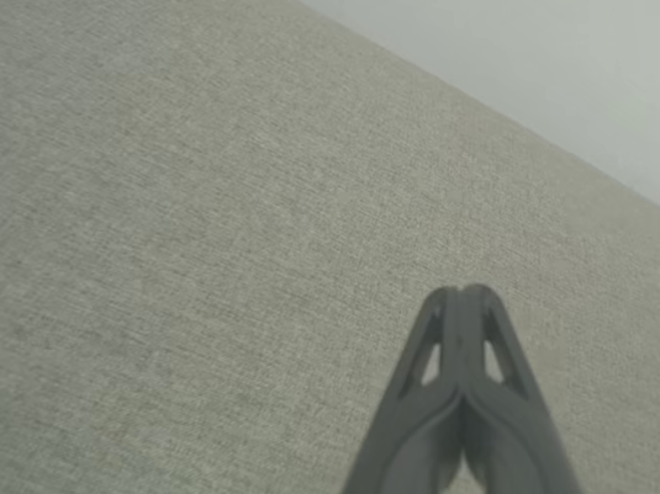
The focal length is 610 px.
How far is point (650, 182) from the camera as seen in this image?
0.625 m

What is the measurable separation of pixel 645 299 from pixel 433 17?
38.0cm

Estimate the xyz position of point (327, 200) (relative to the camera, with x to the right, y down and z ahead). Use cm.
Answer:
(-0.1, -2.2, 28.6)

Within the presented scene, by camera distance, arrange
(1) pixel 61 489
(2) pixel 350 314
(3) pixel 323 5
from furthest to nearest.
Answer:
(3) pixel 323 5 → (2) pixel 350 314 → (1) pixel 61 489

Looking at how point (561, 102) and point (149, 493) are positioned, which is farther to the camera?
point (561, 102)

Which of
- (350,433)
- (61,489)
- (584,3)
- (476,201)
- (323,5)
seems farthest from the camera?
(323,5)

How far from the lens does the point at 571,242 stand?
342 millimetres

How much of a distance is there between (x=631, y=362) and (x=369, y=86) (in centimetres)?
22.9

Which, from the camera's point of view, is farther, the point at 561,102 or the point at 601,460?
the point at 561,102

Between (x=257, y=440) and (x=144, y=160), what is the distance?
0.125 m

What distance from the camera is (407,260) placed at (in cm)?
27.6

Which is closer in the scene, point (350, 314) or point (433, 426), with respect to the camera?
point (433, 426)

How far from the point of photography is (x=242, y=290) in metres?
0.234

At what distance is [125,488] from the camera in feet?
0.586

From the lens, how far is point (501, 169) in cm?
37.4

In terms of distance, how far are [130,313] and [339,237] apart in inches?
3.62

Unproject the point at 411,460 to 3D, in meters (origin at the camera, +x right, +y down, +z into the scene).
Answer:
(0.009, 0.025, 0.070)

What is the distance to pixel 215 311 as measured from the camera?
22.4 cm

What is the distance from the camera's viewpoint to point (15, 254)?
216 mm

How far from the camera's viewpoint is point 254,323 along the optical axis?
0.741 ft

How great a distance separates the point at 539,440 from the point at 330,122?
0.281 metres

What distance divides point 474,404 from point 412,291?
0.617 ft

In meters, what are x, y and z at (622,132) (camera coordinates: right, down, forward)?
(0.307, -0.126, 0.601)
